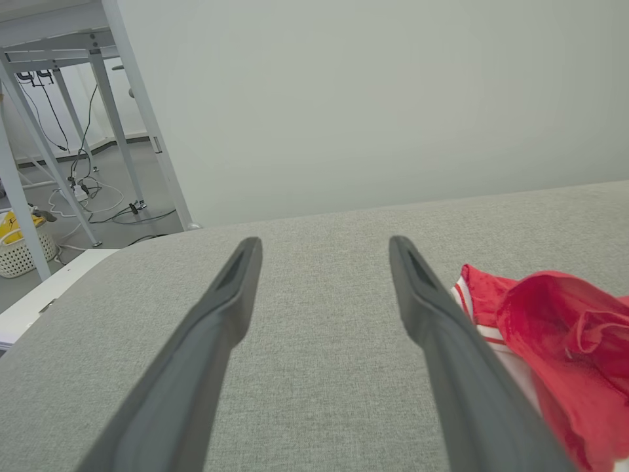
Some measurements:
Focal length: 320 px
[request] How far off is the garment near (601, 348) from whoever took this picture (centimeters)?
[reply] 18.0
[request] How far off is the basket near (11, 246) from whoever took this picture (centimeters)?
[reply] 112.8
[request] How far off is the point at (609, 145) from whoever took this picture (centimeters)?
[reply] 62.4
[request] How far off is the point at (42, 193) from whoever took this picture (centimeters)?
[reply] 208.7
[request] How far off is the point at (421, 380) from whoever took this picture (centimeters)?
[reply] 22.6
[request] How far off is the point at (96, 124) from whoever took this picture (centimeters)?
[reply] 273.4
